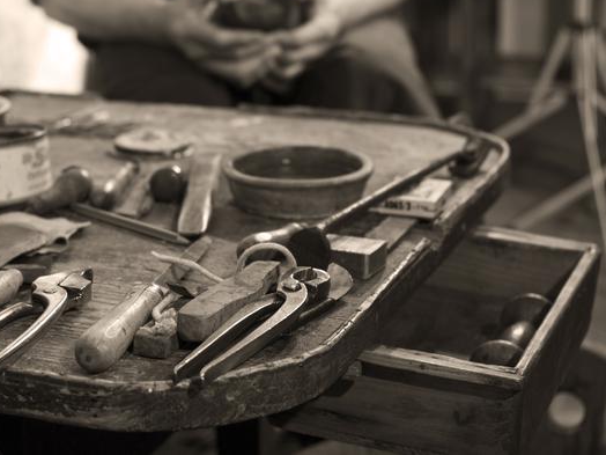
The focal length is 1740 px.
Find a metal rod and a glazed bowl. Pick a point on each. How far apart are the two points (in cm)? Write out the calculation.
Metal rod: at (128, 224), depth ≈ 183.3 cm
Glazed bowl: at (296, 181), depth ≈ 179.9 cm
Gap in the image plane ≈ 18.1 cm
Depth gap = 183.3 − 179.9 = 3.4 cm
Distance = √(gap in the image plane² + depth gap²) = √(18.1² + 3.4²) = 18.4 cm
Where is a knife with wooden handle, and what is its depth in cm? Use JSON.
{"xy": [130, 316], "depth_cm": 152.1}
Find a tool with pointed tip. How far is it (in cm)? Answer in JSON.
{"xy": [318, 232], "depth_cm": 164.1}
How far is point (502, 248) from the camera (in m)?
2.025
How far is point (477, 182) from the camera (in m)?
1.971
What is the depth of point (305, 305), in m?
1.556
